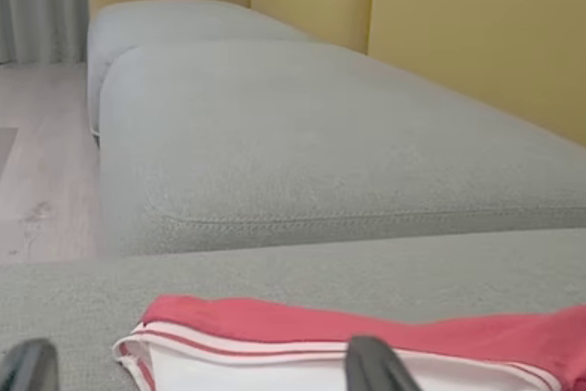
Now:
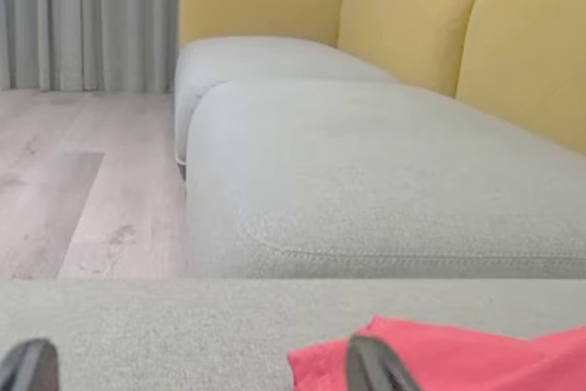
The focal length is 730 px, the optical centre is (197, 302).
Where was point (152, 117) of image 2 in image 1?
[67, 87]
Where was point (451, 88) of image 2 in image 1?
[362, 44]
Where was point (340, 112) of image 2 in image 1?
[248, 73]
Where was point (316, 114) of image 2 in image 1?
[224, 76]
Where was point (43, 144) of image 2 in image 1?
out of view
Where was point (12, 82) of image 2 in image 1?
out of view
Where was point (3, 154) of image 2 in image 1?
out of view
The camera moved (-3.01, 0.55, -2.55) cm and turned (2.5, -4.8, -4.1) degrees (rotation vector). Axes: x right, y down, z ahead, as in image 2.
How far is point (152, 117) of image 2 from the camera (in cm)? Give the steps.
In image 1: (67, 87)
Lens distortion: small
Corrected for the turn = (67, 87) rotated by (-2.5, 4.8, 4.1) degrees = (145, 117)
Parallax in x = 145 - 152 = -7 px, too small to triangulate
Depth ≈ 300.9 cm
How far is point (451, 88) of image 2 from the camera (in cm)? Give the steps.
In image 1: (362, 44)
Lens distortion: small
Corrected for the turn = (362, 44) rotated by (-2.5, 4.8, 4.1) degrees = (442, 88)
Parallax in x = 442 - 451 = -9 px, too small to triangulate
Depth ≈ 168.2 cm
